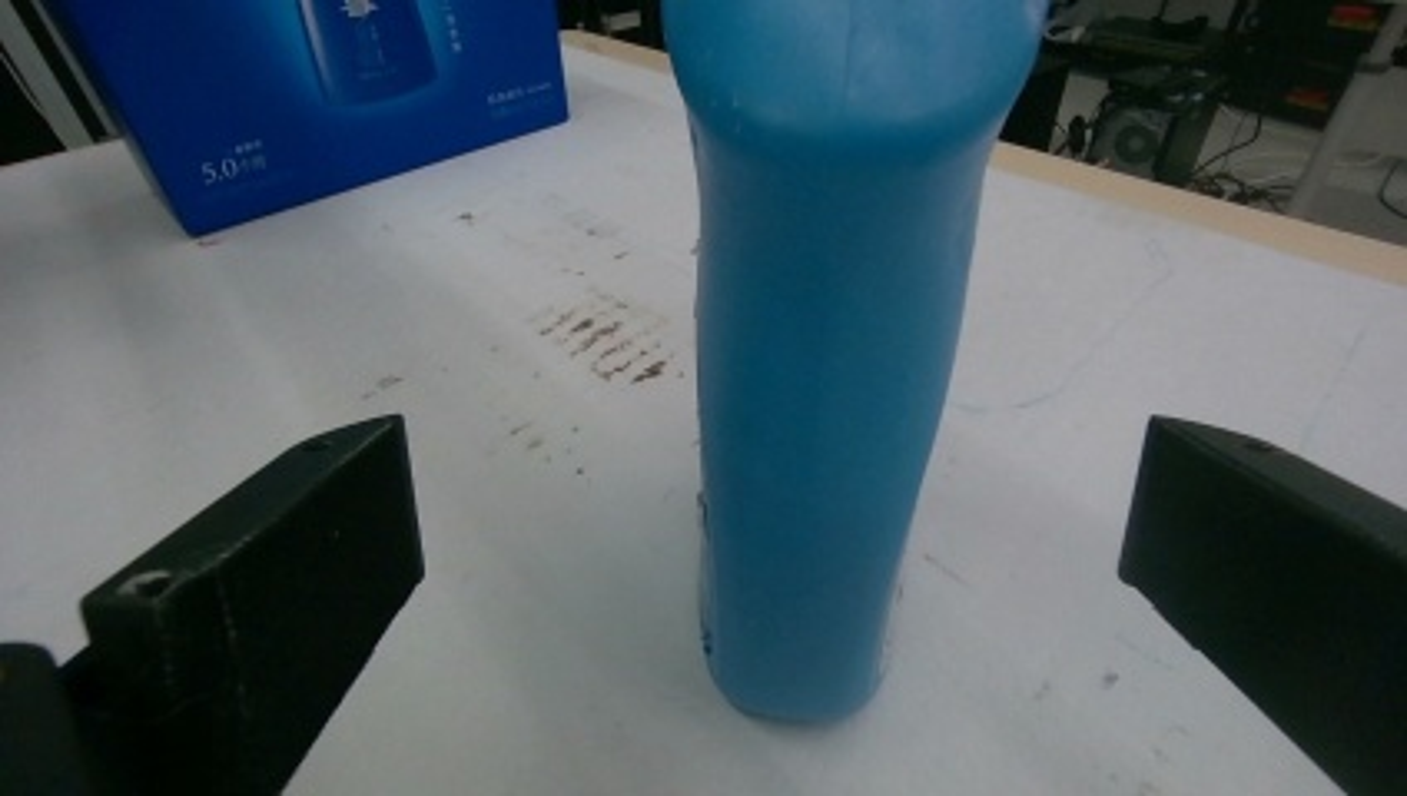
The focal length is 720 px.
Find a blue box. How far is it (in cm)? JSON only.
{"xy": [280, 101], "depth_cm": 38.4}
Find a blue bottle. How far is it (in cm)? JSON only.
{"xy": [847, 91], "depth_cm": 8.4}
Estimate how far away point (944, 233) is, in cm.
9.8
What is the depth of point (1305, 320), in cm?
29.2
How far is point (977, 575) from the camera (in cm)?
20.5
